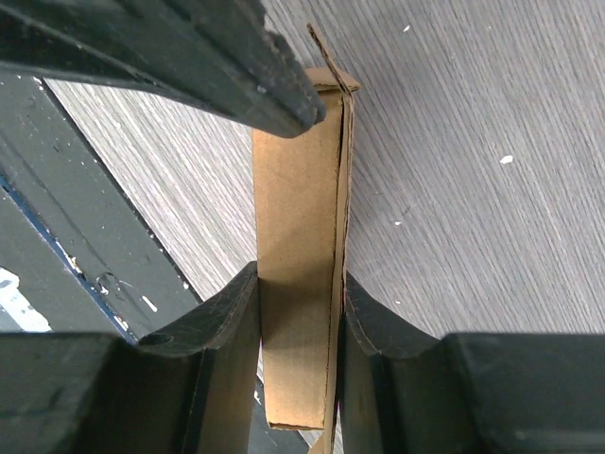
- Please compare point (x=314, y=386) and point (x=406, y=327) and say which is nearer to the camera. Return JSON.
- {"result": "point (x=406, y=327)"}
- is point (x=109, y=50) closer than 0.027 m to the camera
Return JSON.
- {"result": false}
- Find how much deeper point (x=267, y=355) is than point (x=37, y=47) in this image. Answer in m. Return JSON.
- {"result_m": 0.074}
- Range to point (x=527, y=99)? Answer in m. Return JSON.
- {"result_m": 0.173}
